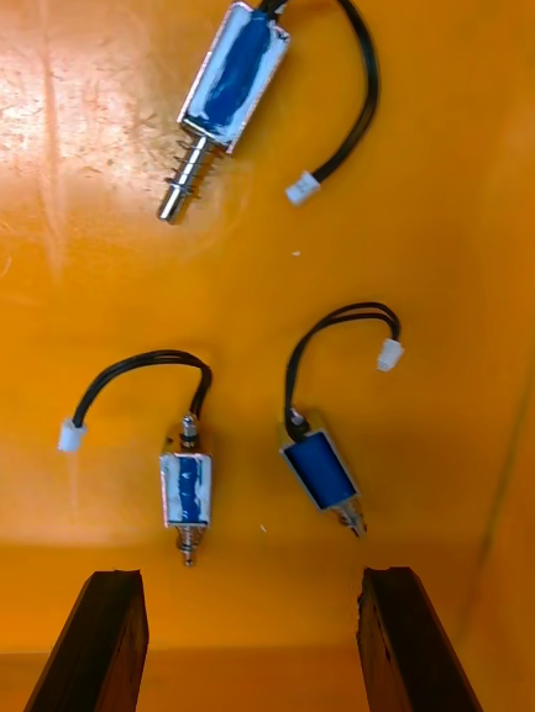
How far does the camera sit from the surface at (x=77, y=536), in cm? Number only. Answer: 16.8
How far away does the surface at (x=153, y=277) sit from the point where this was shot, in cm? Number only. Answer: 14.0
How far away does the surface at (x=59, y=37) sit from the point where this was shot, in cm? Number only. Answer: 11.8
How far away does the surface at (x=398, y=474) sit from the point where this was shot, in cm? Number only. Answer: 17.1
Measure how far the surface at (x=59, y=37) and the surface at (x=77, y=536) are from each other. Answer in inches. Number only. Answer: 6.0
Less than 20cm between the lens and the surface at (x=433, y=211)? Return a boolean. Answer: True
